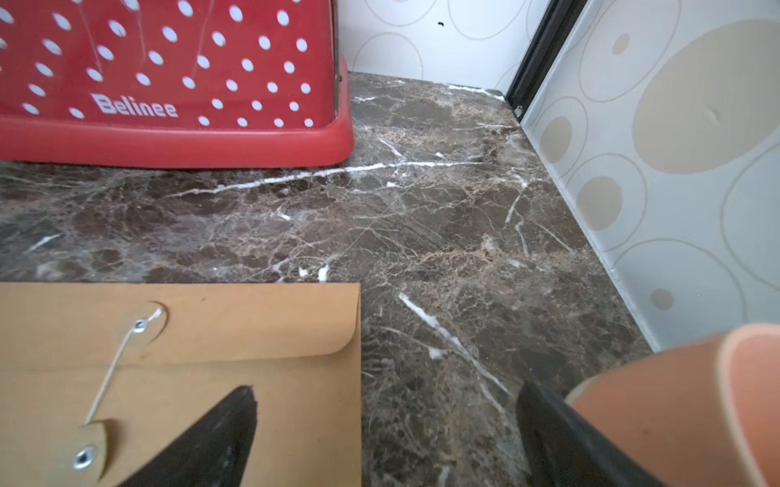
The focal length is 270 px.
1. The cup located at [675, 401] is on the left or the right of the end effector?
right
